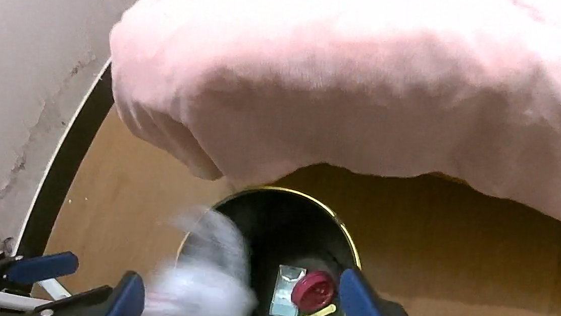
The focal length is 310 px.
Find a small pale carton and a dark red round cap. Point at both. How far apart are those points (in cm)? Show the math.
Small pale carton: pixel (285, 291), depth ≈ 51.5 cm
Dark red round cap: pixel (315, 291), depth ≈ 49.1 cm
Gap in the image plane ≈ 4.8 cm
Depth gap = 51.5 - 49.1 = 2.4 cm
Straight-line distance = sqrt(gap in the image plane^2 + depth gap^2) = sqrt(4.8^2 + 2.4^2) = 5.4 cm
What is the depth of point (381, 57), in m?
0.200
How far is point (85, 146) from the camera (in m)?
0.965
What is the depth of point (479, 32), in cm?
16.4
